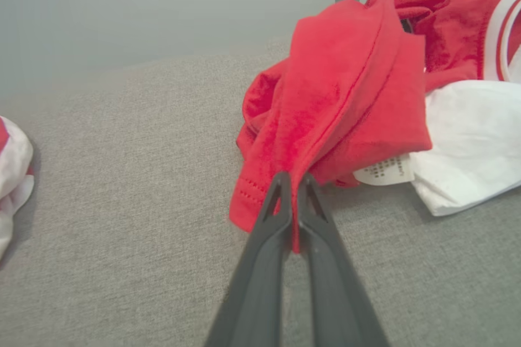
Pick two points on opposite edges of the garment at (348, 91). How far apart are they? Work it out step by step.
Physical size ≈ 12.5 cm
Edge pixels: (237, 142), (423, 57)
Size in the image = √((423 - 237)² + (142 - 57)²) = 205 px
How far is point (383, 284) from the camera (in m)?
0.141
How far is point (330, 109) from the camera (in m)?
0.109
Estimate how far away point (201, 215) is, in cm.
17.0
